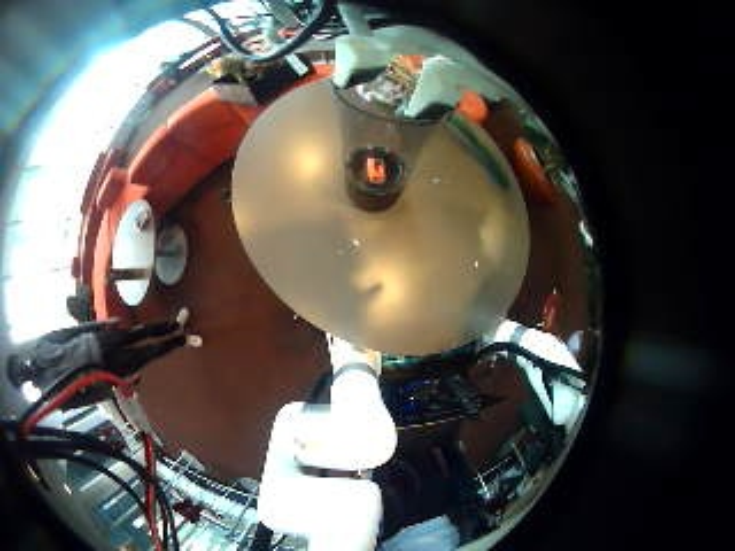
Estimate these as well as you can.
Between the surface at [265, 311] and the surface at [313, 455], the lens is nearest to the surface at [313, 455].
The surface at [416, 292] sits 1.1 feet from the camera.
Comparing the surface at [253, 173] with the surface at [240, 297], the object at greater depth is the surface at [240, 297].
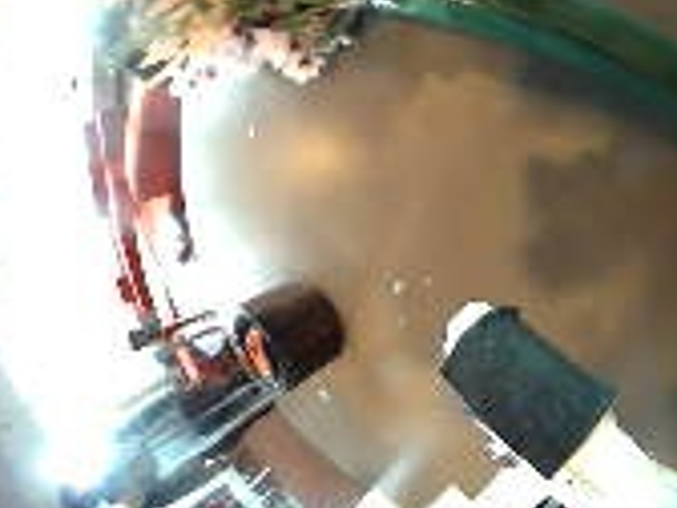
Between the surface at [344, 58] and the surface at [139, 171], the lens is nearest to the surface at [344, 58].
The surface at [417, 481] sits 1.2 feet from the camera.
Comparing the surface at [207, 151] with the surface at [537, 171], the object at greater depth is the surface at [207, 151].
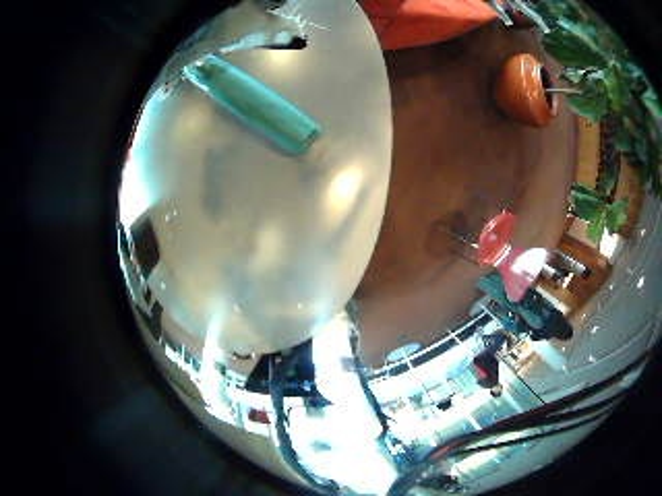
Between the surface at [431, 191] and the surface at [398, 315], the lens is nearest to the surface at [431, 191].
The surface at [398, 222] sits 3.7 feet from the camera.
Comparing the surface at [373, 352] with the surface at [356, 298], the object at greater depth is the surface at [373, 352].
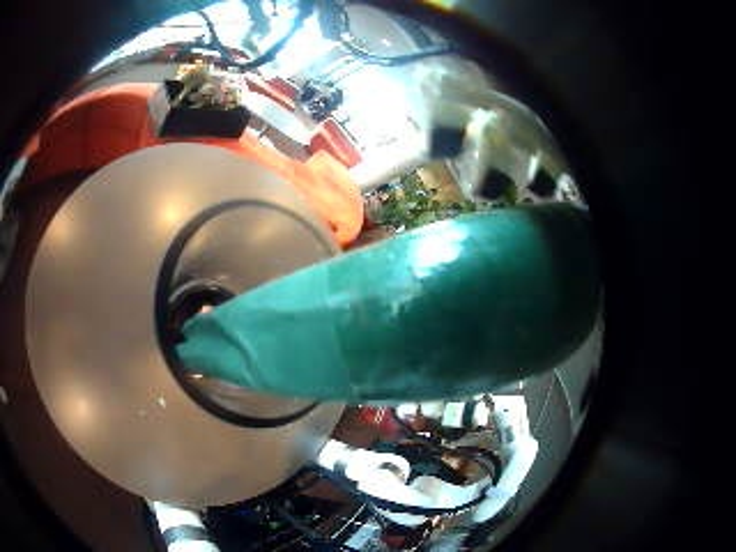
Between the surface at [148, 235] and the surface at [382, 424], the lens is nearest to the surface at [148, 235].
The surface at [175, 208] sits 0.9 feet from the camera.
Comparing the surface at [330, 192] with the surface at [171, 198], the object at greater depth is the surface at [330, 192].
